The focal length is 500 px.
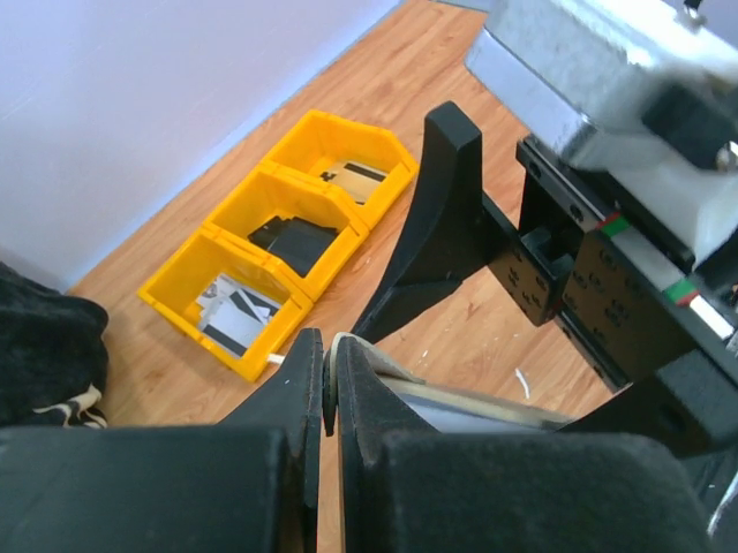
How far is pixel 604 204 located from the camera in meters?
0.14

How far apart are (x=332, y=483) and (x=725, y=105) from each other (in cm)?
48.6

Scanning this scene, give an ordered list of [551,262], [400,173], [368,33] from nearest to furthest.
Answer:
[551,262]
[400,173]
[368,33]

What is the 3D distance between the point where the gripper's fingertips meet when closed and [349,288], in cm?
48.0

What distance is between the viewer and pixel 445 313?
584 mm

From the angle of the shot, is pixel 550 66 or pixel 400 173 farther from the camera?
pixel 400 173

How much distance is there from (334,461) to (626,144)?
0.47 m

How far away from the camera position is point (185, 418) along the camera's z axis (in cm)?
57.0

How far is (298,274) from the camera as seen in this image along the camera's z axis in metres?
0.58

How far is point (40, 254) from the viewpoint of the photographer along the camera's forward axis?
0.68 m

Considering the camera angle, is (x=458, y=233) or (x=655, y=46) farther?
(x=458, y=233)

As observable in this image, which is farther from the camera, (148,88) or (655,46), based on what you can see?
(148,88)

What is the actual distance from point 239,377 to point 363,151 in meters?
0.35

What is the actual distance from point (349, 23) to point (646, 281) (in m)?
0.93

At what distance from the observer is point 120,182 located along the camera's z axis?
0.72 metres

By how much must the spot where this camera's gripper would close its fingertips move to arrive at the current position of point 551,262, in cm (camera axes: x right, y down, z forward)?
(7.8, -2.5, 3.9)

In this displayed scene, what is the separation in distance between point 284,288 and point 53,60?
40.2 cm

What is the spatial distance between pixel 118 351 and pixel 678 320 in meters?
0.67

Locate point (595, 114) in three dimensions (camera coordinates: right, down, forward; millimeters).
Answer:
(42, -30, 96)

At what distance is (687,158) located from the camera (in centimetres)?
9.8

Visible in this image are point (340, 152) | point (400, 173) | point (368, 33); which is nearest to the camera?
point (400, 173)

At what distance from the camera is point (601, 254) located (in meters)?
0.14

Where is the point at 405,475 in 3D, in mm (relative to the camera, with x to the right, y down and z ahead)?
(3, 15, 36)

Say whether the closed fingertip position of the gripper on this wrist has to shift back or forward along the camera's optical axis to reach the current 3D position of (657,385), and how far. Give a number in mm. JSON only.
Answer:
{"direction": "back", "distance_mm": 26}

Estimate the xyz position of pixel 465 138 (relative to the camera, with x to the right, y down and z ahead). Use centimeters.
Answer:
(3.0, -4.3, 15.9)

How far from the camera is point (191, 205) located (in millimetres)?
771

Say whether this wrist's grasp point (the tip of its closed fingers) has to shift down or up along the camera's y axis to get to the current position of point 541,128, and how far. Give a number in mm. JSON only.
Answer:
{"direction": "up", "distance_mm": 51}
